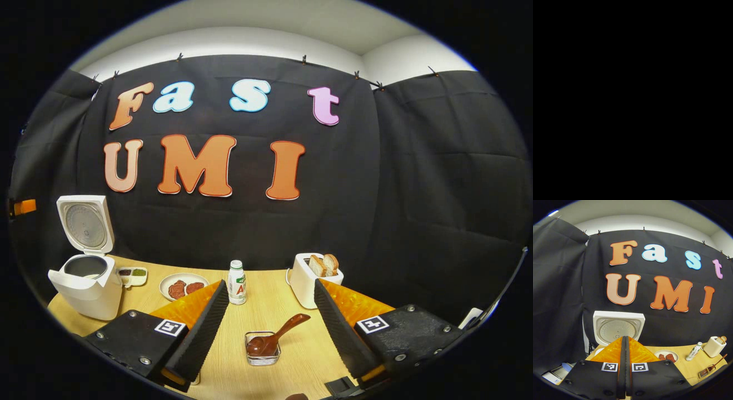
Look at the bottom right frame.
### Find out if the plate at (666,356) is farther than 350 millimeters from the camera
yes

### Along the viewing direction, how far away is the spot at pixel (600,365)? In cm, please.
approximately 5.7 centimeters

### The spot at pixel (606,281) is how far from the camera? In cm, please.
approximately 81.2 centimeters

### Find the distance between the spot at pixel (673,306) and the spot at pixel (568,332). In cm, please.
approximately 98.4 centimeters

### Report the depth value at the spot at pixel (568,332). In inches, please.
approximately 24.0 inches

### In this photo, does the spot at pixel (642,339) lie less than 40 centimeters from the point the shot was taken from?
no

